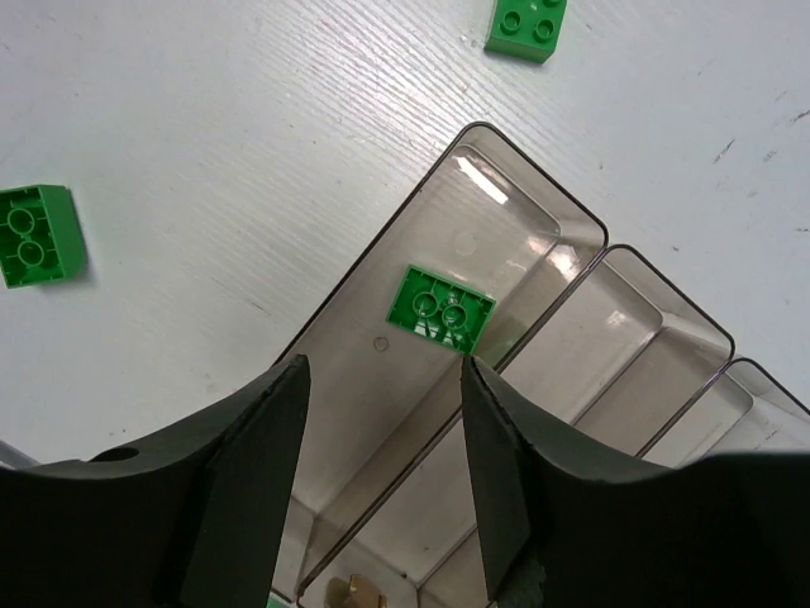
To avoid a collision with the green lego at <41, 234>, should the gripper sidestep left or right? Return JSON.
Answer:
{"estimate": "right"}
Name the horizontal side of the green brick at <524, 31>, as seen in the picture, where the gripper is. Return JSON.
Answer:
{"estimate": "left"}
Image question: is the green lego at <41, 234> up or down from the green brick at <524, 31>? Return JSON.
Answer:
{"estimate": "down"}
